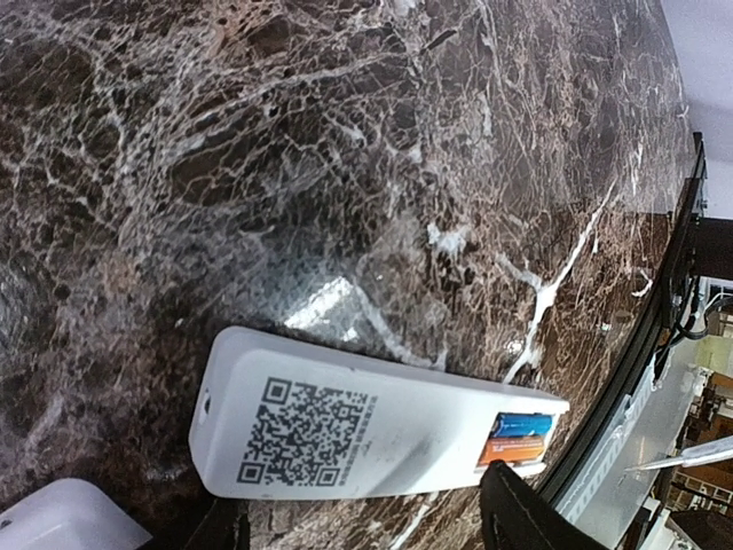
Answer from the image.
Give the depth of the surface at [506, 221] relative to the camera. Report lengths in mm. 138 millimetres.
At what distance from the camera does the surface at [210, 197] appear (mm)? 83 millimetres.
Give the depth of the surface at [408, 414] relative to the camera. Report lengths in mm. 94 millimetres.
How far into the scene is the surface at [75, 317], counting from the camera (mm)? 69 millimetres.
